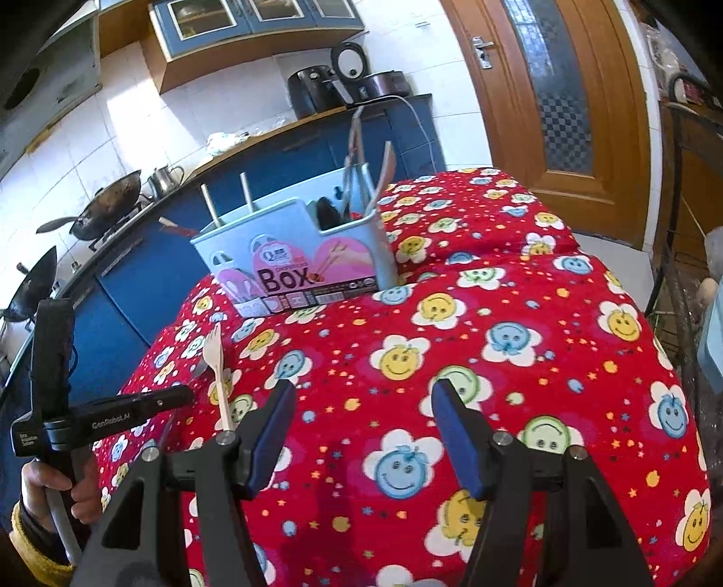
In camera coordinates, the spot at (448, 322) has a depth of 18.9 cm.
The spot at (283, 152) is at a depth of 74.4 cm.
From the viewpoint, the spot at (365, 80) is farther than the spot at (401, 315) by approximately 80.7 cm.
